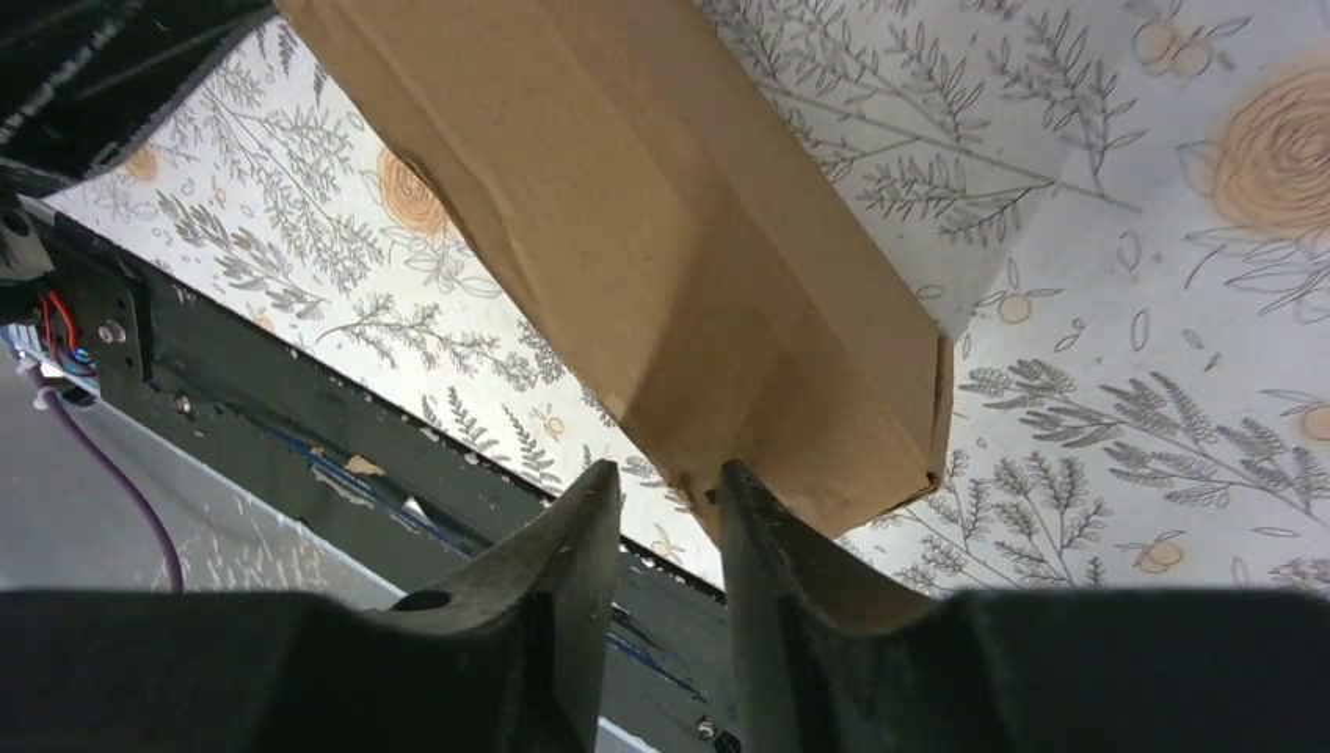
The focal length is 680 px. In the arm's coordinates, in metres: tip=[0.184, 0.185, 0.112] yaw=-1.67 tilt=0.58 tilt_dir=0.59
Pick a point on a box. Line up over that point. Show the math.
Box: pixel (667, 236)
Going straight down, the gripper lands at: (674, 458)
Gap right in the image ≈ -0.003 m
Gap up in the image ≈ 0.049 m
Image right, in the arm's axes = (cos(yaw), sin(yaw)) = (cos(-1.67), sin(-1.67)) = (-0.099, -0.995)
Image up, in the arm's axes = (-sin(yaw), cos(yaw)) = (0.995, -0.099)
Move = gap right · image right + gap up · image up = -0.003 · (-0.099, -0.995) + 0.049 · (0.995, -0.099) = (0.049, -0.002) m
New position = tip + move = (0.184, 0.185) + (0.049, -0.002) = (0.233, 0.183) m
Distance to move = √(0.049² + (-0.002)²) = 0.049 m
Lined up already (within 0.02 m)? 0.049 ≥ 0.02, so no
